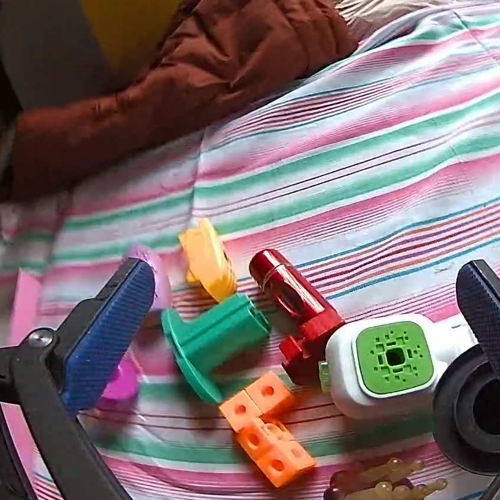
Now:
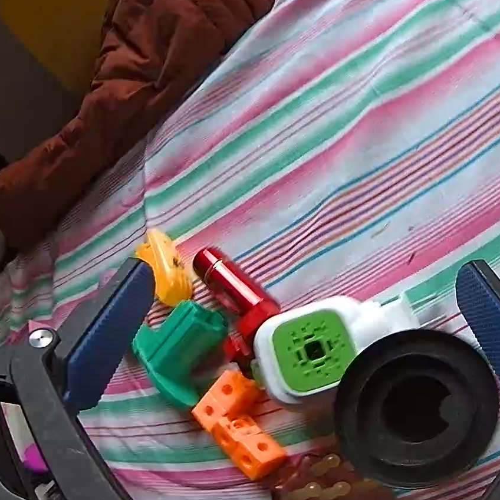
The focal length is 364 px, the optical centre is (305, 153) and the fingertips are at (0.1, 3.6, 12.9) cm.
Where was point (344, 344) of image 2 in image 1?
[422, 354]
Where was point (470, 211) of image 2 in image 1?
out of view
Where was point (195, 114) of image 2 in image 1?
[268, 123]
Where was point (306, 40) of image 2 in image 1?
[392, 89]
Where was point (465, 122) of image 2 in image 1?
out of view
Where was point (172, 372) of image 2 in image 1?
[203, 364]
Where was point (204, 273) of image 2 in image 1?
[264, 273]
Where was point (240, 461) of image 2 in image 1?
[267, 466]
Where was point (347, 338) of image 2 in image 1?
[426, 350]
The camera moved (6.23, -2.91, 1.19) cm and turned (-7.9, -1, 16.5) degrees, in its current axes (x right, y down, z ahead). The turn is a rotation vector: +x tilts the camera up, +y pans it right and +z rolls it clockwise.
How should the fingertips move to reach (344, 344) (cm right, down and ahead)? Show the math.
In image 1: (422, 354)
Lens distortion: too large to triangulate
Depth by eye ≈ 14.4 cm
Right of the camera ≈ 1.7 cm
Down from the camera ≈ 8.4 cm
From the fingertips = (right, down, depth) - fingertips = (1.7, 8.4, 14.4) - (0.1, 3.6, 12.9) = (1.6, 4.8, 1.5) cm
If I closed now, would that point be between the fingertips? no
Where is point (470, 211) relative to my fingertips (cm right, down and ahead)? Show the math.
In image 1: out of view, so can't triangulate
Depth by eye ≈ 18.2 cm
Right of the camera ≈ 9.0 cm
Down from the camera ≈ 3.2 cm
From the fingertips = (right, down, depth) - fingertips = (9.0, 3.2, 18.2) - (0.1, 3.6, 12.9) = (8.9, -0.4, 5.3) cm
If I closed now, would that point be between the fingertips? no
